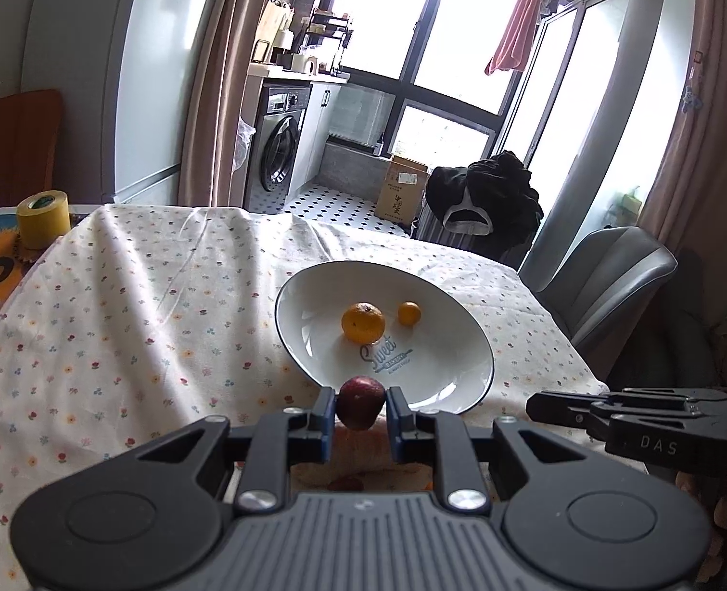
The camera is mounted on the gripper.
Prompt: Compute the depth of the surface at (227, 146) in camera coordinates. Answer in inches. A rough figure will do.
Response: 47 inches

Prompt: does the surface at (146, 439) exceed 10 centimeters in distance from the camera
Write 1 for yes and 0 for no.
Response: 1

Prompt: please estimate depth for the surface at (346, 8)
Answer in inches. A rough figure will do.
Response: 86 inches

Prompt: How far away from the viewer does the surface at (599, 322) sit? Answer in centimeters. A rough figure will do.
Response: 89 centimeters

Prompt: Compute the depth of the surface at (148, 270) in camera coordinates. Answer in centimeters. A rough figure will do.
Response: 34 centimeters

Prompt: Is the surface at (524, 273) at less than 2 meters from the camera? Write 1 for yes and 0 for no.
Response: 1

